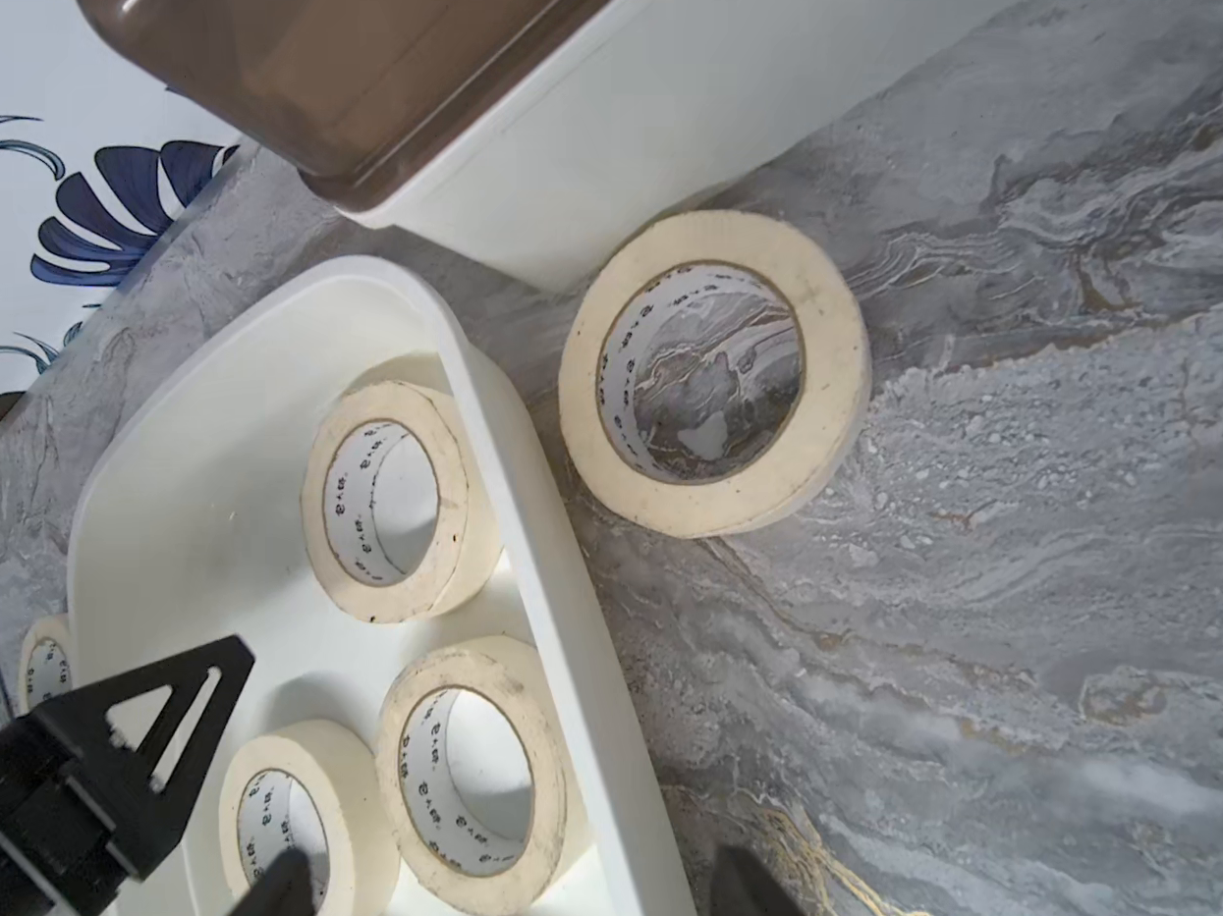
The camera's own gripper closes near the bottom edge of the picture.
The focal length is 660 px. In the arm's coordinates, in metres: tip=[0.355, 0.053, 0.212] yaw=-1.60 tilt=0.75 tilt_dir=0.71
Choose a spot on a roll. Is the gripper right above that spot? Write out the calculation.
Roll: at (701, 254)
Spot straight below the gripper: (785, 680)
Gap right in the image ≈ -0.021 m
Gap up in the image ≈ 0.154 m
Image right, in the arm's axes = (cos(yaw), sin(yaw)) = (cos(-1.60), sin(-1.60)) = (-0.029, -1.000)
Image up, in the arm's axes = (-sin(yaw), cos(yaw)) = (1.000, -0.029)
Move = gap right * image right + gap up * image up = -0.021 * (-0.029, -1.000) + 0.154 * (1.000, -0.029) = (0.155, 0.017) m
New position = tip + move = (0.355, 0.053) + (0.155, 0.017) = (0.510, 0.070) m
Distance to move = sqrt(0.155^2 + 0.017^2) = 0.156 m
Lined up (within 0.02 m)? 0.156 >= 0.02, so no
